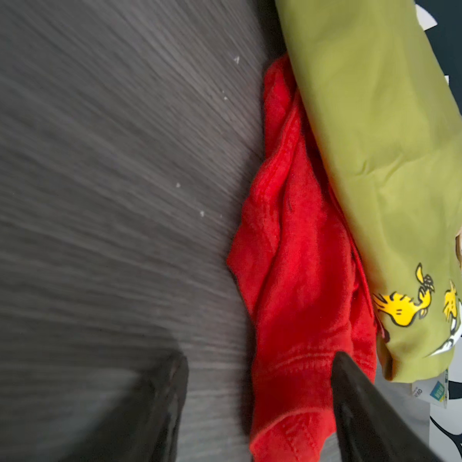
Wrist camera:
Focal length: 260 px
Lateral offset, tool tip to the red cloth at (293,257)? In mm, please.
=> Just about 20 mm to the right.
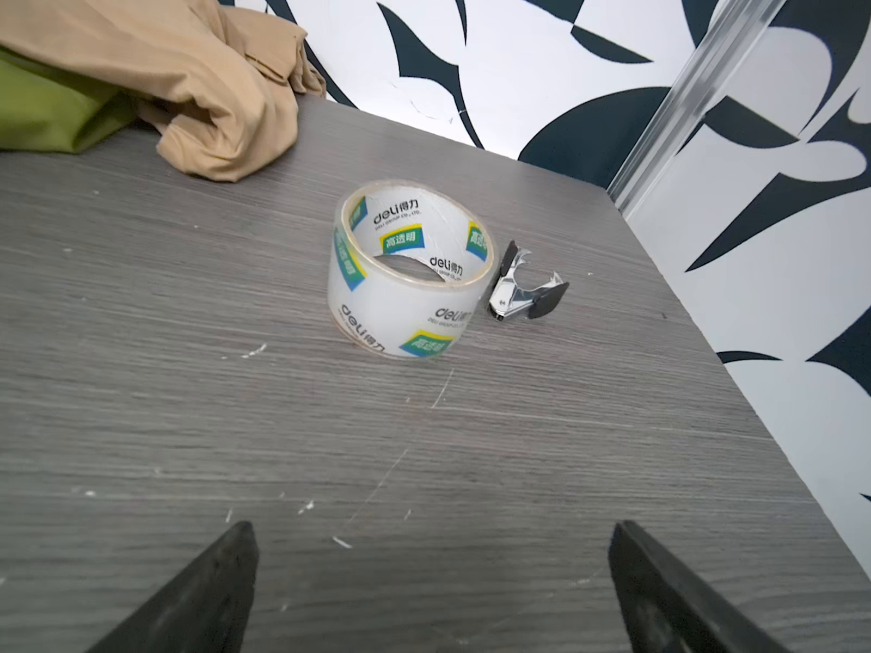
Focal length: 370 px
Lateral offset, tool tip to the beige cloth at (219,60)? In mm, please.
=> Just about 135 mm to the left.
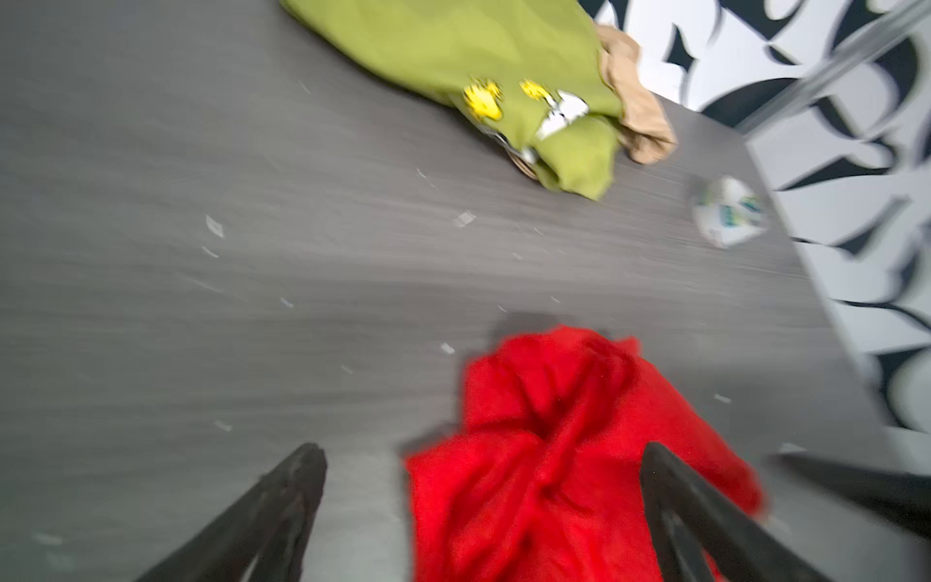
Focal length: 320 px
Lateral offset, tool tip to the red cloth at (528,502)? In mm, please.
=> Just about 32 mm to the right.
